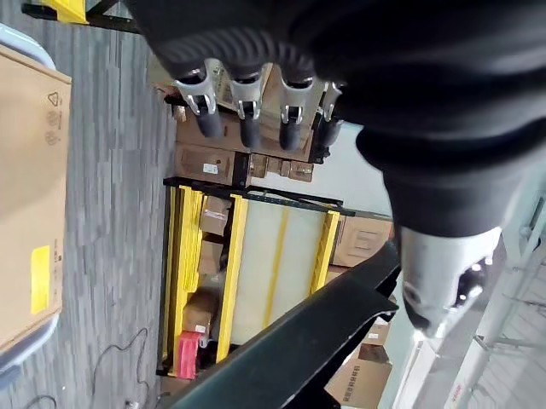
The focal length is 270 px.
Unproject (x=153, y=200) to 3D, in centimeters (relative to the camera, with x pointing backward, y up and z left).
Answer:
(-159.3, 11.2, 75.0)

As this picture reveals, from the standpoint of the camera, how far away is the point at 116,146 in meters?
1.194

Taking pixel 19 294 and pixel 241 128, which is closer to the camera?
pixel 241 128

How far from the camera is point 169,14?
0.063m

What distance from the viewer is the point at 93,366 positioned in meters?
1.304

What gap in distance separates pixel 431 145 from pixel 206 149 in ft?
5.774

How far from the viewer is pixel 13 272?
349 mm

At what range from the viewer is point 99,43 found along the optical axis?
99.9 cm

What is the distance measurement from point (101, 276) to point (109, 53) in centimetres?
96.1

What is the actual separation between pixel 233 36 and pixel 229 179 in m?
1.705

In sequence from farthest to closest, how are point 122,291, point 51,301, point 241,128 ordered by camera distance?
point 122,291
point 51,301
point 241,128

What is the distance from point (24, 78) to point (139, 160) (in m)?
1.177

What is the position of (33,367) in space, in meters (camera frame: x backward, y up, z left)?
(-0.948, -0.536, 0.886)

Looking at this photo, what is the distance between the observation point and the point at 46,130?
0.349 meters

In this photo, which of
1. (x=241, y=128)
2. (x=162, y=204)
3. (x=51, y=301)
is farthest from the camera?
(x=162, y=204)

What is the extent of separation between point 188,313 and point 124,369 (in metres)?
0.484

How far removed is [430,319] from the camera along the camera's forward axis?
0.075m

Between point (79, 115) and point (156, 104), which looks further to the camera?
point (156, 104)

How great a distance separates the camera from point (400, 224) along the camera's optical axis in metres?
0.065

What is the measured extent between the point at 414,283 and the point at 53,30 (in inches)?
47.31

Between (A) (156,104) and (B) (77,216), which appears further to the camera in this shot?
(A) (156,104)

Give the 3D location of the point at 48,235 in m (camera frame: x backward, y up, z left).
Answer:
(-0.397, -0.024, 0.345)

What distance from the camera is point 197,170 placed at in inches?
68.10
